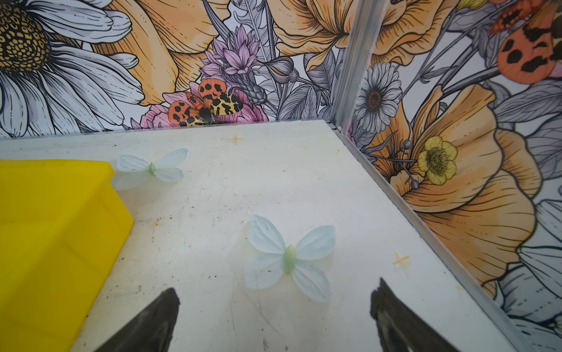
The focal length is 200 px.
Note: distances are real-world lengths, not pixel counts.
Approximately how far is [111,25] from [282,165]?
1.079 feet

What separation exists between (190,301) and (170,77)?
353 millimetres

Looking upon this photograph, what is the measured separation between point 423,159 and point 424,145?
21mm

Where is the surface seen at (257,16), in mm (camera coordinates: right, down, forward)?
(-31, -266, 332)

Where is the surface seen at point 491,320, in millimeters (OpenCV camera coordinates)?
(199, 117, 180)

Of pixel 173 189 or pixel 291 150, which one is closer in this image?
pixel 173 189

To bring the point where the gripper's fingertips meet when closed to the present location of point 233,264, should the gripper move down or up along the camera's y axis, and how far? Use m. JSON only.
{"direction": "down", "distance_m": 0.026}

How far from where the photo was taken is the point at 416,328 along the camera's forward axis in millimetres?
65

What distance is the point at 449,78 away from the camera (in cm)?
25.0

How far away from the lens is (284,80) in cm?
40.6

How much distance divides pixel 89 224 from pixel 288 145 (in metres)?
0.279

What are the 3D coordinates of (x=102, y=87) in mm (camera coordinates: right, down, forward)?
(-302, -158, 341)

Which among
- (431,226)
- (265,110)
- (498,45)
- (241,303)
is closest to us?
(241,303)

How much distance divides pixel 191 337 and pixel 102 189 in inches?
5.51

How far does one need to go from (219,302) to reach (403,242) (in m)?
0.211

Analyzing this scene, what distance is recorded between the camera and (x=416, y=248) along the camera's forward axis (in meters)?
0.225

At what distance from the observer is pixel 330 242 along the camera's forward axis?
0.736 ft

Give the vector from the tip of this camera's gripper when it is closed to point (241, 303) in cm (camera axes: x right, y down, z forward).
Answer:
(-3.0, 5.0, 8.2)

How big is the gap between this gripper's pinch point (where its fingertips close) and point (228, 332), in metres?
0.099

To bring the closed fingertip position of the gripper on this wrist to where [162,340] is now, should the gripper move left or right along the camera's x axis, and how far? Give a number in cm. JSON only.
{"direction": "left", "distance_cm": 4.6}

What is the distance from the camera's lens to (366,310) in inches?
7.00

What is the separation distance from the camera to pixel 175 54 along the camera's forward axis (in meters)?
0.337

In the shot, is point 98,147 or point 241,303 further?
point 98,147

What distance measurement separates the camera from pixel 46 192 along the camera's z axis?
0.525 feet

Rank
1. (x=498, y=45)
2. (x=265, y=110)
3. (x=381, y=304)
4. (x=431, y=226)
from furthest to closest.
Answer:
(x=265, y=110) → (x=431, y=226) → (x=498, y=45) → (x=381, y=304)

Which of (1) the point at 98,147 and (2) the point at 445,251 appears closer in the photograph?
(2) the point at 445,251

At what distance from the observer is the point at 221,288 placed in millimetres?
184
